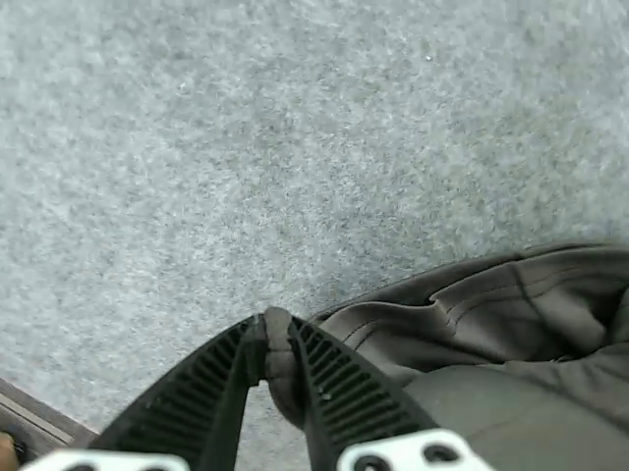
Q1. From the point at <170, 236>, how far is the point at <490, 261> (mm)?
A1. 142

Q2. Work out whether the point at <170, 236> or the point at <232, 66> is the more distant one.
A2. point at <170, 236>

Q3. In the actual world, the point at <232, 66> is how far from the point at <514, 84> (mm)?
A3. 110

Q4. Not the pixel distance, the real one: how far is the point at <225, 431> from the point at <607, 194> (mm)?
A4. 187

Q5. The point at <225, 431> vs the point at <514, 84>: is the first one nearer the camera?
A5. Yes.

